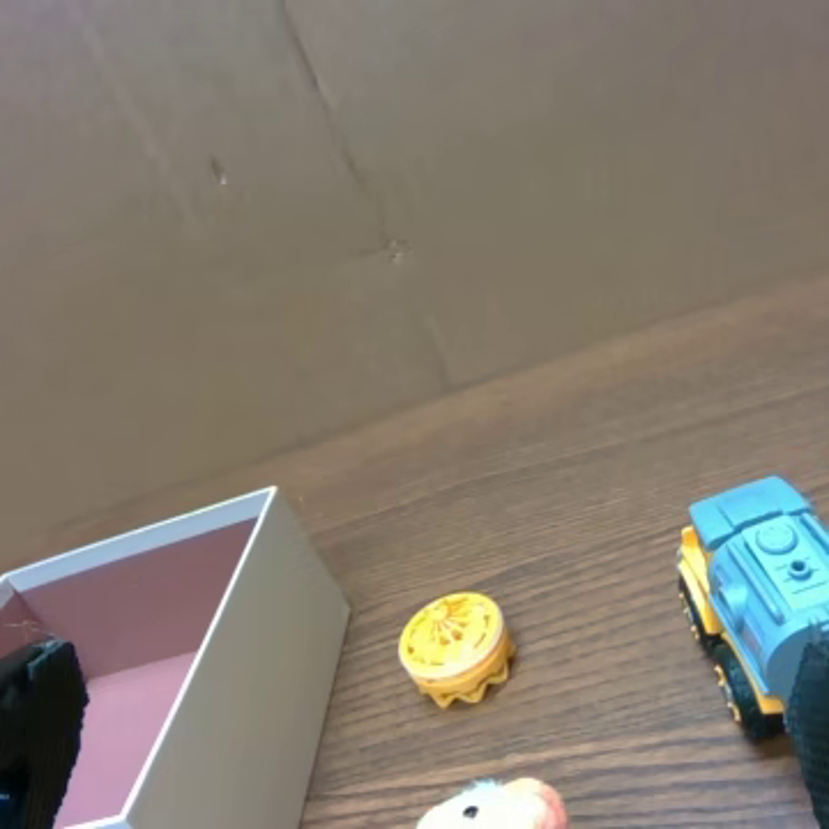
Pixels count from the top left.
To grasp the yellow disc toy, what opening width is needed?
49 mm

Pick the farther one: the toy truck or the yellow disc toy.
The yellow disc toy

